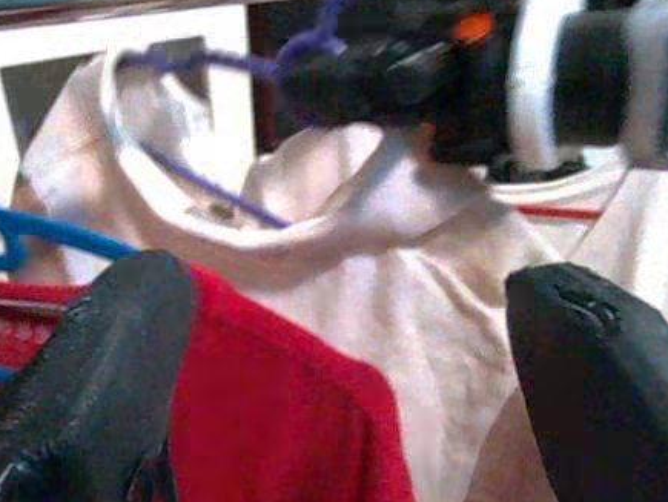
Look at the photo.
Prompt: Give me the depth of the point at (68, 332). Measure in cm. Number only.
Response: 7.2

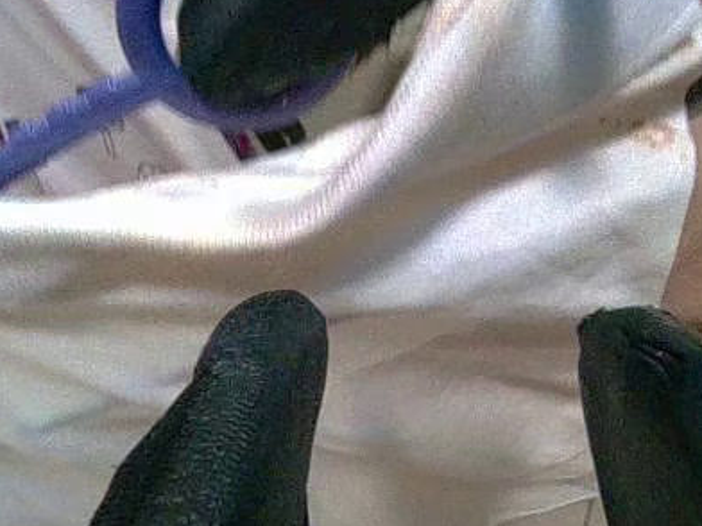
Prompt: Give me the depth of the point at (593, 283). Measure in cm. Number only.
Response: 17.7

